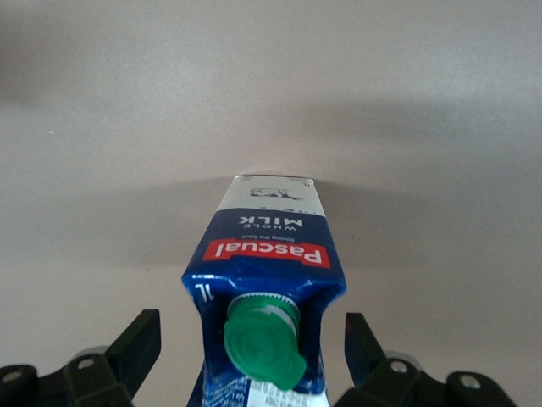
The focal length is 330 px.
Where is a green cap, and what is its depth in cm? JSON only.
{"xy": [262, 326], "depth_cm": 11.8}
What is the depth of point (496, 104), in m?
0.29
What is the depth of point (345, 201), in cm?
31.7
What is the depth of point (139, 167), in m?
0.31
